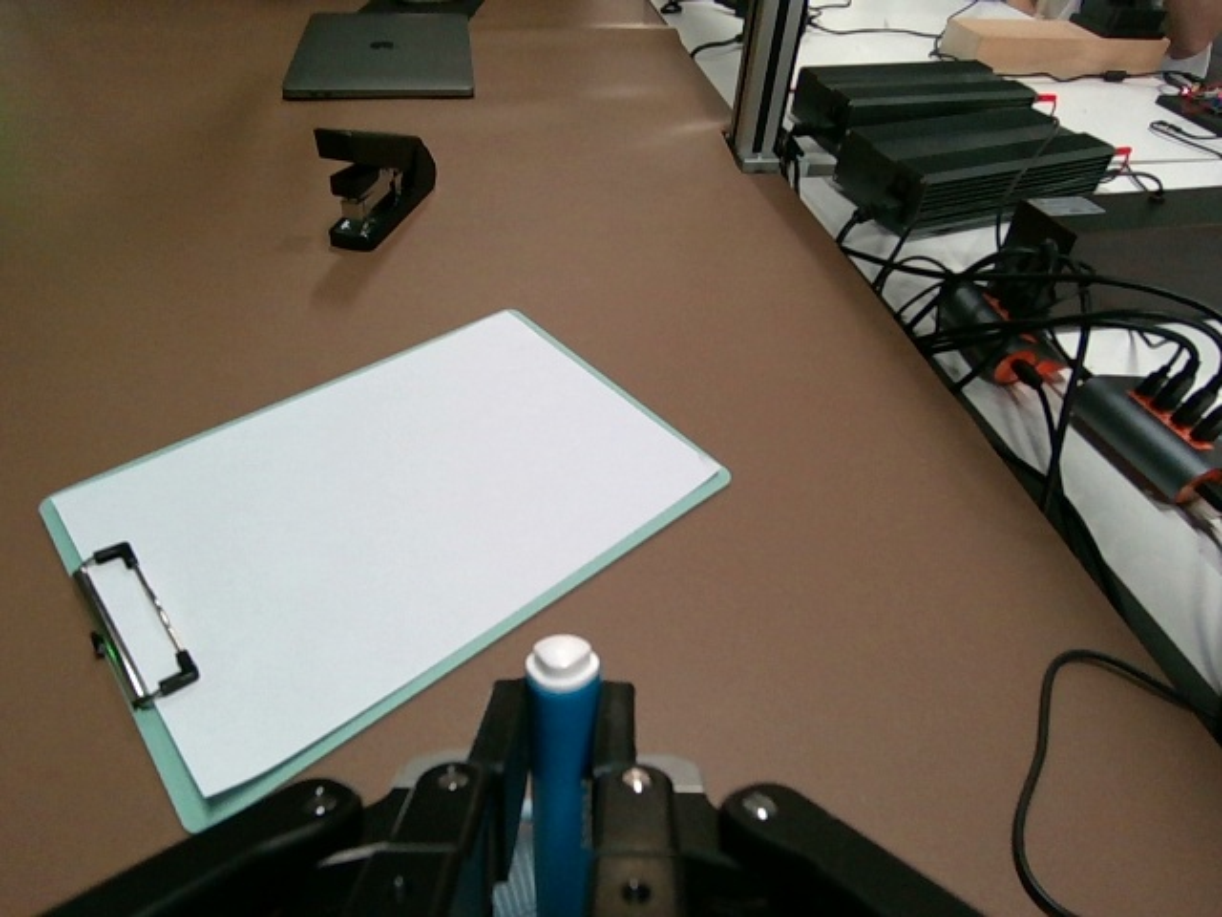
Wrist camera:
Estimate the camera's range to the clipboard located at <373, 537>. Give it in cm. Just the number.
38.4
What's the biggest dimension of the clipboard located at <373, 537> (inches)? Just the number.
12.1
